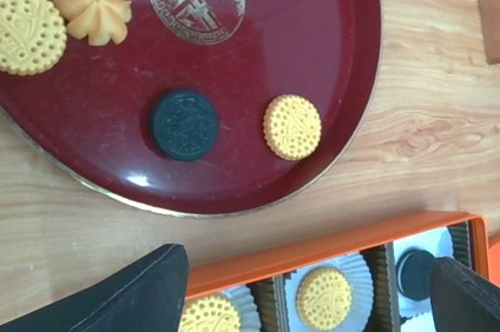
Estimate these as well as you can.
Relative to the fingertips, the closer of the golden cookie at (15, 27) and the red plate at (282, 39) is the golden cookie.
